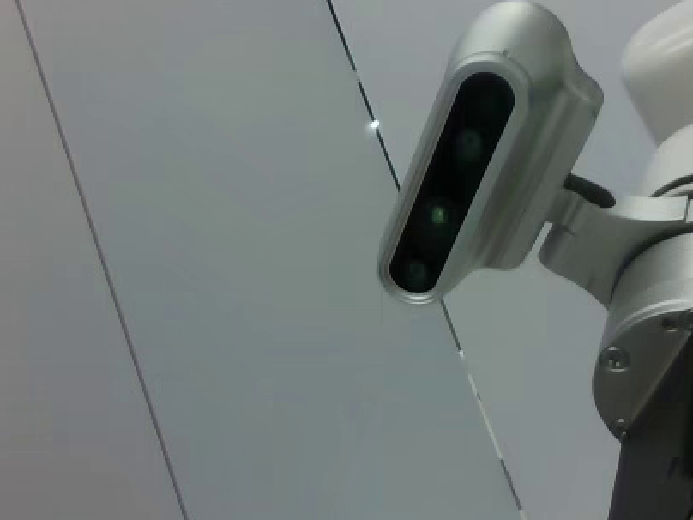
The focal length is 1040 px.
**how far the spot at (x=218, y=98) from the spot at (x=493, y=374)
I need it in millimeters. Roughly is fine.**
Between the spot at (x=218, y=98) and the spot at (x=493, y=374), the distance is 296 mm.

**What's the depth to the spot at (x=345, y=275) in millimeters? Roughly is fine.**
Looking through the camera, the spot at (x=345, y=275) is about 760 mm away.

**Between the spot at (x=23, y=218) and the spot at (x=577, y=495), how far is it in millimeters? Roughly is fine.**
Measured in 3D, the distance from the spot at (x=577, y=495) to the spot at (x=23, y=218) is 461 mm.

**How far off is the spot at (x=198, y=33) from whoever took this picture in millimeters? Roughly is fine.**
Looking through the camera, the spot at (x=198, y=33) is about 724 mm away.

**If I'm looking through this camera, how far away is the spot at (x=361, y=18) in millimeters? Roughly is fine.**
The camera's distance to the spot at (x=361, y=18) comes out to 809 mm.

